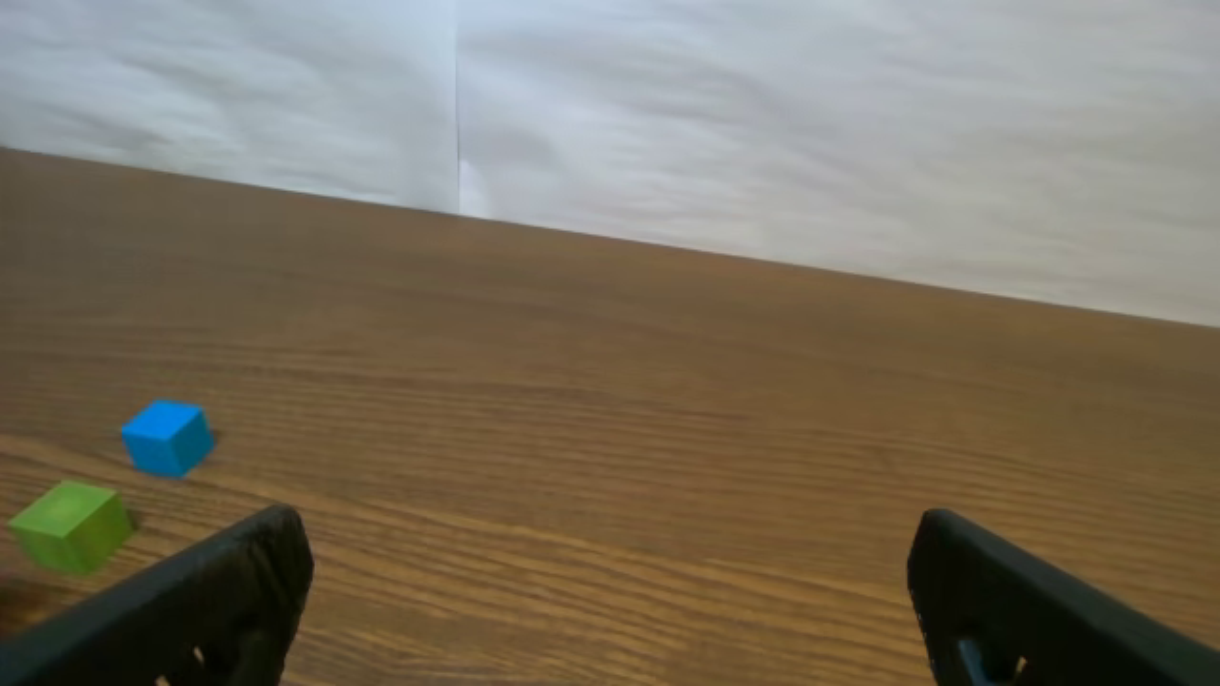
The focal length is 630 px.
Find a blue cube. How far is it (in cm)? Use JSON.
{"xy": [166, 437], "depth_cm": 31.0}
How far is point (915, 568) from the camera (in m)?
0.095
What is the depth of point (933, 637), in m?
0.090
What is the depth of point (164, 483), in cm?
31.7
